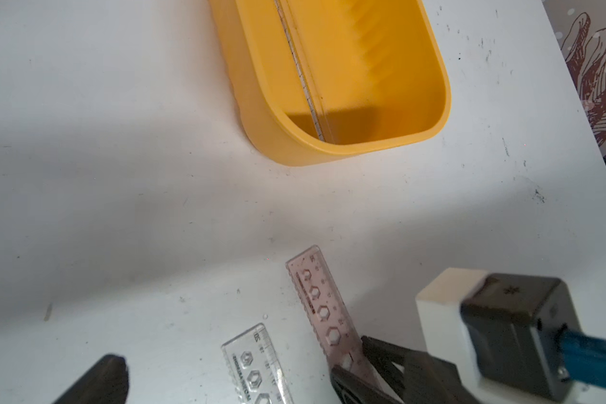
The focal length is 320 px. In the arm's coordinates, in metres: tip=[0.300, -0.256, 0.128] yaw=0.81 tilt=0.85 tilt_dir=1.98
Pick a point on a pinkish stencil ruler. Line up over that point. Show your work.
Pinkish stencil ruler: at (328, 316)
Going straight down, the gripper lands at: (190, 326)
Gap right in the picture ≈ 0.100 m
Gap up in the picture ≈ 0.002 m
Picture right, in the arm's axes = (cos(yaw), sin(yaw)) = (cos(0.81), sin(0.81)) = (0.689, 0.724)
Picture up, in the arm's axes = (-sin(yaw), cos(yaw)) = (-0.724, 0.689)
Move = gap right × picture right + gap up × picture up = 0.100 × (0.689, 0.724) + 0.002 × (-0.724, 0.689) = (0.067, 0.074) m
New position = tip + move = (0.300, -0.256) + (0.067, 0.074) = (0.367, -0.182) m
Length of the move = √(0.067² + 0.074²) = 0.100 m
Already lined up (within 0.02 m)? 0.100 ≥ 0.02, so no
